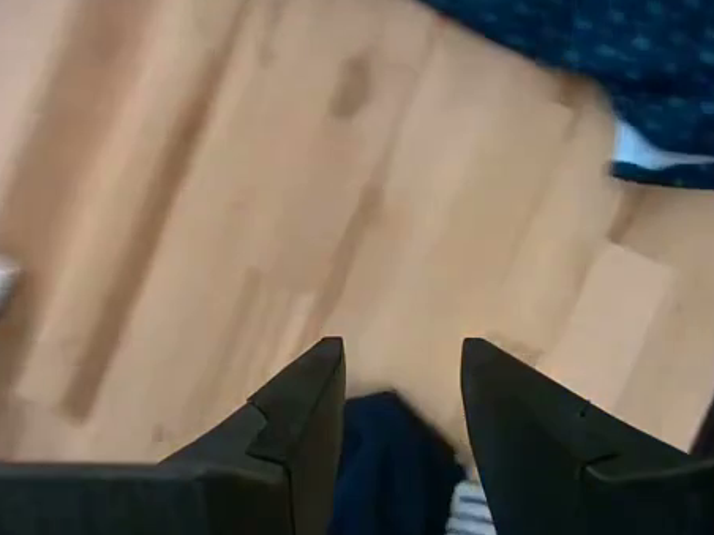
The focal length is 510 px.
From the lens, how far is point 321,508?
77 mm

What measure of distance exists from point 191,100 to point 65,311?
131mm

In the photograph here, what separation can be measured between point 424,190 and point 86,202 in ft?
0.59

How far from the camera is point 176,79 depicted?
26.7 centimetres

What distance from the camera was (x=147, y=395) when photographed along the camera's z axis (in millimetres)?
277

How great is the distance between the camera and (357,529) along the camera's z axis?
9.08 inches

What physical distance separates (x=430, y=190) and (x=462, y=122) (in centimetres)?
3.9

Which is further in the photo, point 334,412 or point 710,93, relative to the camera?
point 710,93

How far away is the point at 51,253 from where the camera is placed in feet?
0.89

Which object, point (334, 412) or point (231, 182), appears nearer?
point (334, 412)

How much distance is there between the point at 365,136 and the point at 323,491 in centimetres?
21.9

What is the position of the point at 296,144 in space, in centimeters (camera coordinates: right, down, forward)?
(-3.2, -6.5, 27.1)

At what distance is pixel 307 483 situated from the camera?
6.4 cm

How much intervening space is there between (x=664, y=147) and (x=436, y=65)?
12.6 cm

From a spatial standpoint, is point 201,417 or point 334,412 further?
point 201,417

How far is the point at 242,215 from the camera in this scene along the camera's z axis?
0.894 feet

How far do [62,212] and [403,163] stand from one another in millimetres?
182

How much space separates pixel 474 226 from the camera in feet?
0.90

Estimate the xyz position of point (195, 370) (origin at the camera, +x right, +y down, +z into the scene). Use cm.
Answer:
(-8.8, 5.6, 27.7)

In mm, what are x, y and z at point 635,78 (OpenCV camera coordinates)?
(142, -97, 259)

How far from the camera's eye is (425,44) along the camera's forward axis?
269 millimetres
